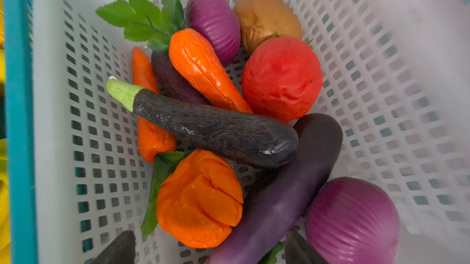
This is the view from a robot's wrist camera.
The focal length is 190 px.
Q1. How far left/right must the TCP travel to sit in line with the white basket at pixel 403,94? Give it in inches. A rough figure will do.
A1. right 6

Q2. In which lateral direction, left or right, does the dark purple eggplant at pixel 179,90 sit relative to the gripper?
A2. left

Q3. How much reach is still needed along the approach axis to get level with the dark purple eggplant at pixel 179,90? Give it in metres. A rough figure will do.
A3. 0.13

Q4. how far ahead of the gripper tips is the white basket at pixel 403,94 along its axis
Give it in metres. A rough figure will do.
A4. 0.08

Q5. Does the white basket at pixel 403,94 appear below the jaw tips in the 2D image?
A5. no

